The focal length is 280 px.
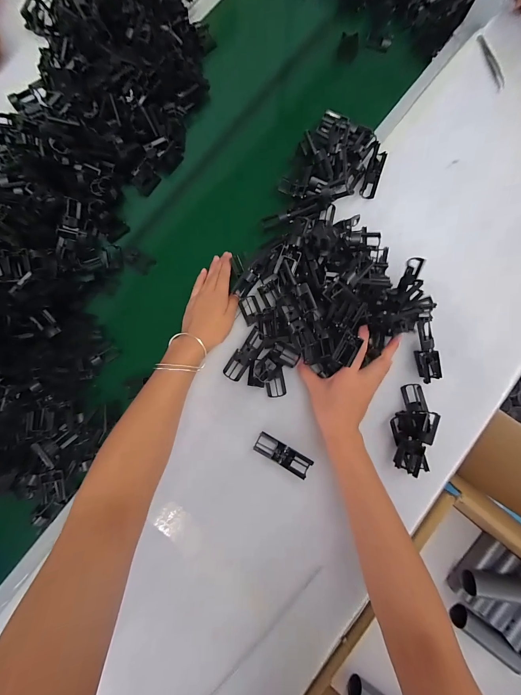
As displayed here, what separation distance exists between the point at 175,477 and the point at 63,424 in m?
0.189

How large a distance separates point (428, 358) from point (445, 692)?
34.1 centimetres

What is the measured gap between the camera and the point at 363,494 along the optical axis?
0.365 m

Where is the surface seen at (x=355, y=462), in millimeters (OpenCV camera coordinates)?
(128, 154, 380)

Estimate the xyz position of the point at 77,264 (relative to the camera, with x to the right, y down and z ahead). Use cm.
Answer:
(-30.6, -13.9, 46.5)

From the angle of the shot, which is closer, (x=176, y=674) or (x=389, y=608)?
(x=389, y=608)

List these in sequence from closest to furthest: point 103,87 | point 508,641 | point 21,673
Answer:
point 21,673, point 103,87, point 508,641

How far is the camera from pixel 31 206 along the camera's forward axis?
17.02 inches

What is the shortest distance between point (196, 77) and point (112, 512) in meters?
0.662

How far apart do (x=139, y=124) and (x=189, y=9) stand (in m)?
0.258

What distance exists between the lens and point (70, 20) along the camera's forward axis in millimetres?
432

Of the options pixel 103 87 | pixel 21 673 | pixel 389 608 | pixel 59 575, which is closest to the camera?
pixel 21 673

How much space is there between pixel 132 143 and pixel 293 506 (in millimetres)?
650

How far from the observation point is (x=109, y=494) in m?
0.271

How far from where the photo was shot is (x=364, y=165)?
45.5 cm

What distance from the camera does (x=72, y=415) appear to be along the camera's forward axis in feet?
1.391

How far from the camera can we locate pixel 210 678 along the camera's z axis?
35.2 cm

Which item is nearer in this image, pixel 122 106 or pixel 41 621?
pixel 41 621

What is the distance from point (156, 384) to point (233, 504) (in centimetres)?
22.8

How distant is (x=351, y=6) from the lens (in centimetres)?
53.5

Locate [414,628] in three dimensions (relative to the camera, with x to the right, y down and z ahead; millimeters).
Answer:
(154, 280, 287)

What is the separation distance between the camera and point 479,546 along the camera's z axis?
55.8cm

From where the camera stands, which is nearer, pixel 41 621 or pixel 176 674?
pixel 41 621
